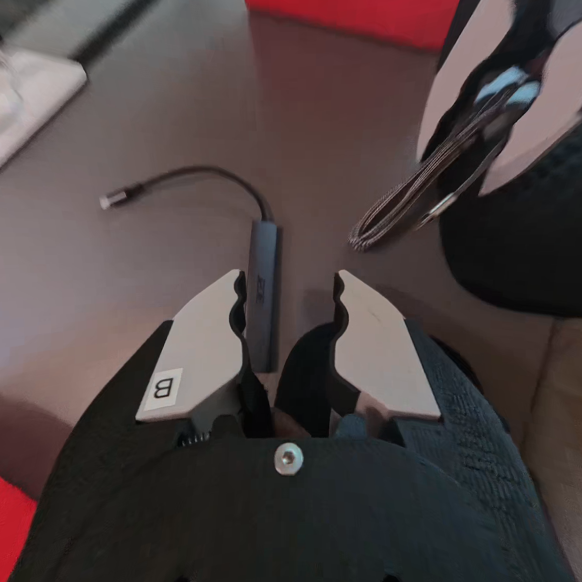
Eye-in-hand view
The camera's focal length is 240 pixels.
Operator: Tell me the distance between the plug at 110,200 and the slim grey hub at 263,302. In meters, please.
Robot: about 0.189 meters
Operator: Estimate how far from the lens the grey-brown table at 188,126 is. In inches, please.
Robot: about 10.5 inches
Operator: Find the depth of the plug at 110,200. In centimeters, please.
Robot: about 23.6 centimeters
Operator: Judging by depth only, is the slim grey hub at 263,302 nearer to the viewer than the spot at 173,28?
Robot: yes
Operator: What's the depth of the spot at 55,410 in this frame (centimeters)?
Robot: about 18.4 centimeters
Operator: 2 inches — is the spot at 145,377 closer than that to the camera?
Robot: no
